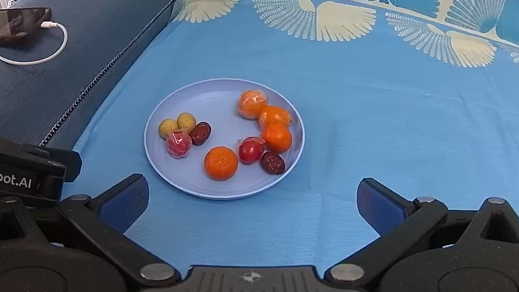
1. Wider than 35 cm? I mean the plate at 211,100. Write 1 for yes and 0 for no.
0
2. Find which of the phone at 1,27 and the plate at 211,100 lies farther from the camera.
the plate
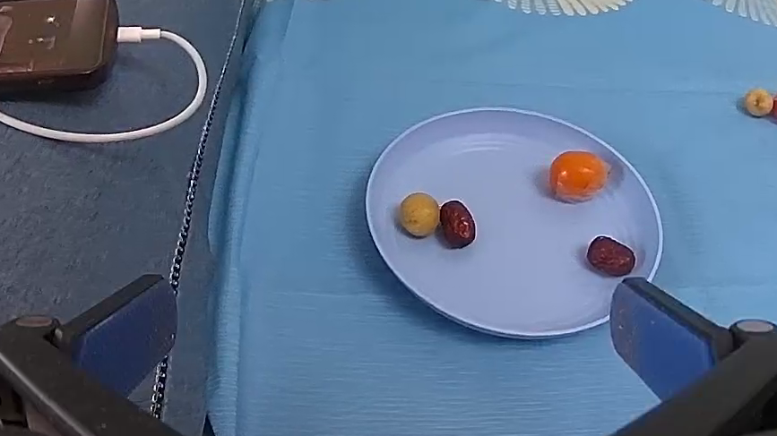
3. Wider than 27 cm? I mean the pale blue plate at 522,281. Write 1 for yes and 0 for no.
0
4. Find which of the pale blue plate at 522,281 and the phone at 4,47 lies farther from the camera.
the pale blue plate
